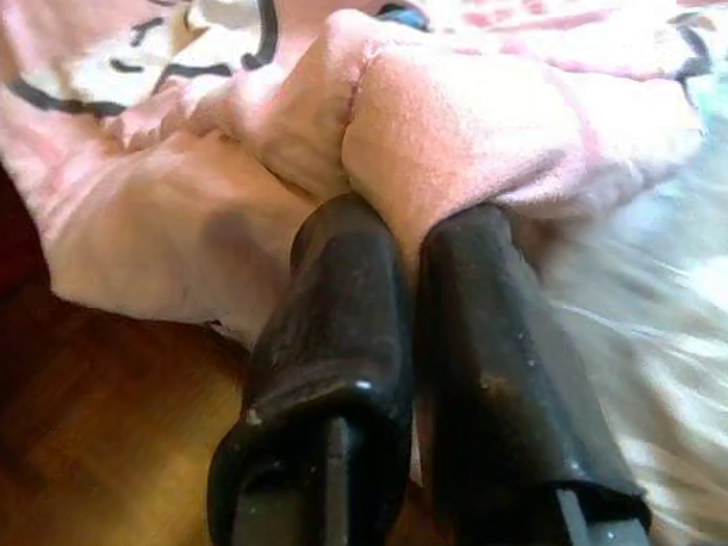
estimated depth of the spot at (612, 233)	0.35 meters.
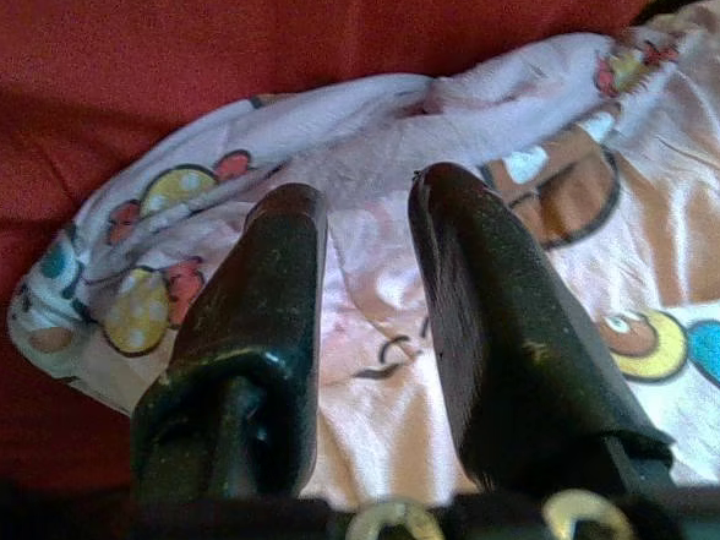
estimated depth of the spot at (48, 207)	0.36 meters.
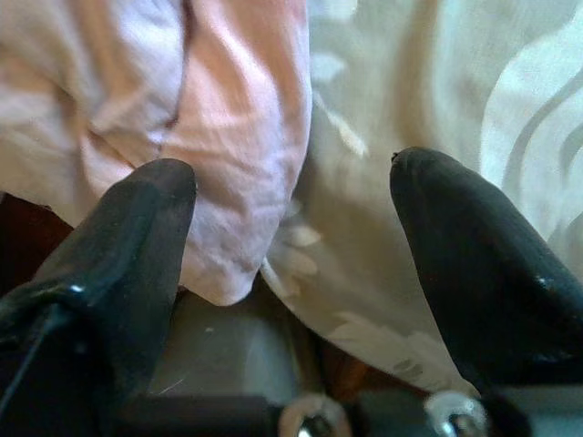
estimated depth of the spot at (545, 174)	0.11 meters.
